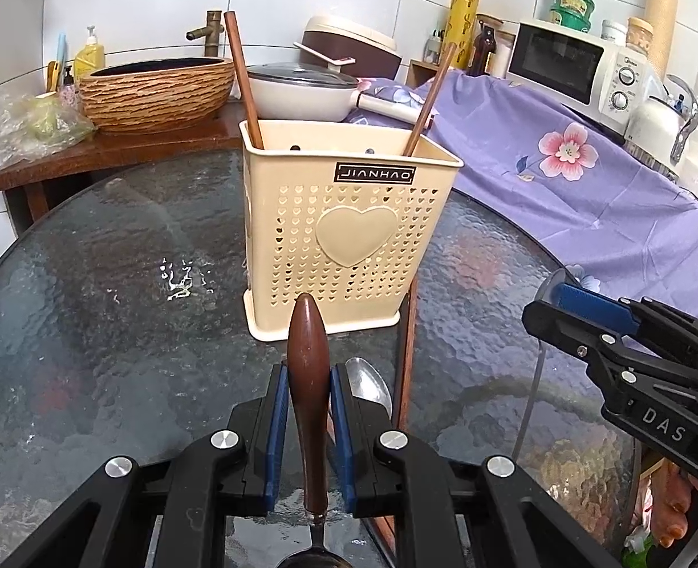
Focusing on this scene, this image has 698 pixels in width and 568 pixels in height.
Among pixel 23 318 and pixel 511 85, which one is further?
pixel 511 85

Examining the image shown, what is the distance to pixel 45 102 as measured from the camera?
1.537 ft

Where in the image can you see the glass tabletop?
(83, 332)

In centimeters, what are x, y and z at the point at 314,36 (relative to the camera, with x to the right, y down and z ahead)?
(-7.8, -70.3, 81.1)

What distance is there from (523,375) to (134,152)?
72.2 centimetres

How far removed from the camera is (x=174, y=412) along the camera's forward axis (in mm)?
207

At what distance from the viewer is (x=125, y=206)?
39.1 cm

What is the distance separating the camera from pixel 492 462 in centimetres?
6.6

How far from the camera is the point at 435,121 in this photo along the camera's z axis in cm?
75.0

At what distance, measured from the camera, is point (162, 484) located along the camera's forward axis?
0.197ft

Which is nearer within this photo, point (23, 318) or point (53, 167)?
point (23, 318)

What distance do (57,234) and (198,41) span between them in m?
0.838

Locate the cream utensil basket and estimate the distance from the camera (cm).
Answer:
[345,236], 22.7 cm

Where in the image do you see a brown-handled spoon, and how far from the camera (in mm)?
(308, 385), 112 mm

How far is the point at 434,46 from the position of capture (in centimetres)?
107.8

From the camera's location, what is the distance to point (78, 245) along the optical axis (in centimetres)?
31.3

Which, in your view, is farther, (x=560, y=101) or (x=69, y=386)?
(x=560, y=101)

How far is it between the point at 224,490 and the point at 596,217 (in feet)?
2.754

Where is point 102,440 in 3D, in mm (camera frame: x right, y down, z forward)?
(-161, 106, 173)

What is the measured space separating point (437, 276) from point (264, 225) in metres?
0.242
